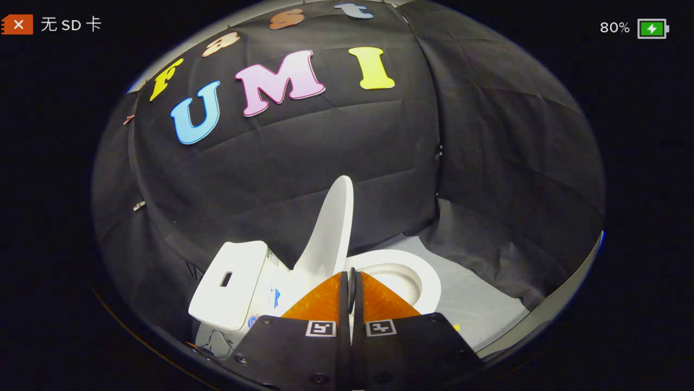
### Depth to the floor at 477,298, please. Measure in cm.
67.5 cm

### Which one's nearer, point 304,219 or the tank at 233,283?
the tank at 233,283

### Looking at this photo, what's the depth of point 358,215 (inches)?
39.3 in

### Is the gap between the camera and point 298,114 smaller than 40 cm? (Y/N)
N

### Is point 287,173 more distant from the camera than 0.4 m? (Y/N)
Y

